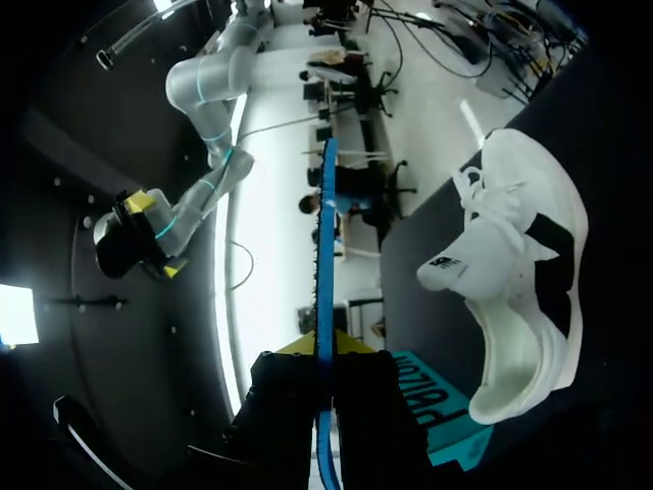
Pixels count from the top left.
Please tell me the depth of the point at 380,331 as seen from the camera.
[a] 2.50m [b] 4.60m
a
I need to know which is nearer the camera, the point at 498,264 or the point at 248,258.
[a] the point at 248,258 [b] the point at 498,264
b
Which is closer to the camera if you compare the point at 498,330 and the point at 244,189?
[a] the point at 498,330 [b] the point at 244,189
a
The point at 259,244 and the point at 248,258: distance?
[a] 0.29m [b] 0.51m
a
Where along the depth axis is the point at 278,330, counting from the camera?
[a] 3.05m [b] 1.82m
a
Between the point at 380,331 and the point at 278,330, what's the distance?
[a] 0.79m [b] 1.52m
b
